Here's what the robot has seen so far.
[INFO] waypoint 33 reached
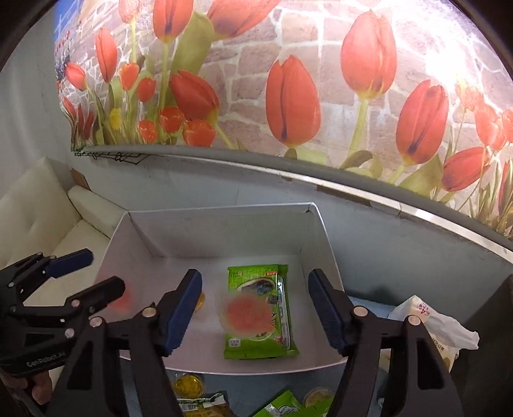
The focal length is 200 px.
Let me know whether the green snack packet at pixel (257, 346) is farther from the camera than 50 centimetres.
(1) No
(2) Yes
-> 1
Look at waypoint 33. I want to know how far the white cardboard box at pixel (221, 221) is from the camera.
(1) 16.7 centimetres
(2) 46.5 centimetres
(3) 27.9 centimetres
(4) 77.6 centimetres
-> 3
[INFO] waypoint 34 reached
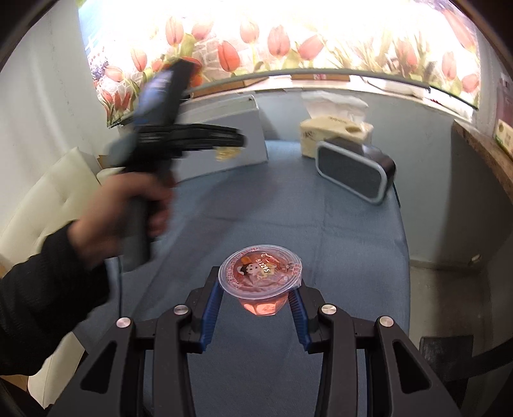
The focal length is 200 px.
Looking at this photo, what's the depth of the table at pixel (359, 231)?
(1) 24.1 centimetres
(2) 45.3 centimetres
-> 1
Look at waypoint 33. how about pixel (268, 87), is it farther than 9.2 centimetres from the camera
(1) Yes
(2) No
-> 1
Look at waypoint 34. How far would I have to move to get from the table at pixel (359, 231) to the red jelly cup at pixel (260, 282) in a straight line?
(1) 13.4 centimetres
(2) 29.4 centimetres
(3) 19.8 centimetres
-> 3
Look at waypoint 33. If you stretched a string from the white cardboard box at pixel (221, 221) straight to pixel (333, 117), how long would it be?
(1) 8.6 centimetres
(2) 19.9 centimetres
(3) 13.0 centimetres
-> 2
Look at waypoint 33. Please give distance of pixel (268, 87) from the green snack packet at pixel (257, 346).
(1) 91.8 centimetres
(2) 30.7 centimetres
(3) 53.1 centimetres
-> 2
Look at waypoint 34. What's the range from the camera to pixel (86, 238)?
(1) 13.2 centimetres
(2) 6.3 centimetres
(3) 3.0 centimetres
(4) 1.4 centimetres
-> 1
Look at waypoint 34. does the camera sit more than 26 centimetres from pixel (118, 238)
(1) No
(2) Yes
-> 1
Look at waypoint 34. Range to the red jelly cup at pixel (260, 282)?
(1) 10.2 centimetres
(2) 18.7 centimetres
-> 1
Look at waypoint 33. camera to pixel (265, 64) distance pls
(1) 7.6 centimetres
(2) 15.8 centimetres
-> 2
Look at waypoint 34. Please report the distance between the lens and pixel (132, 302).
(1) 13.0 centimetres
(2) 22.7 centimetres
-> 2
